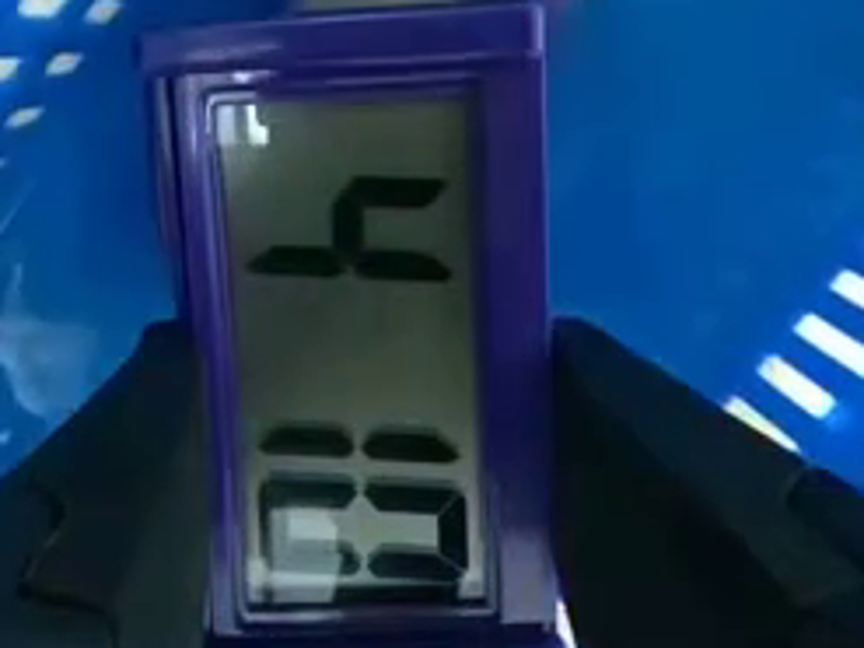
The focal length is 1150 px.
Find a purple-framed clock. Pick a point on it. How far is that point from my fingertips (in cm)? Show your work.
Where the fingertips would meet: pixel (402, 385), depth ≈ 10.9 cm
Purple-framed clock: pixel (355, 120), depth ≈ 10.1 cm
Ahead = object depth − fingertip depth = 10.1 − 10.9 = -0.8 cm
Right of the fingertips ≈ -0.5 cm
Down from the fingertips ≈ -2.5 cm
Distance = √(ahead² + right² + down²) = √((-0.8)² + (-0.5)² + (-2.5)²) = 2.7 cm
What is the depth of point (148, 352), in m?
0.099
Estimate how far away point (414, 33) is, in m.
0.097
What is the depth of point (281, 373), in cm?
10.4
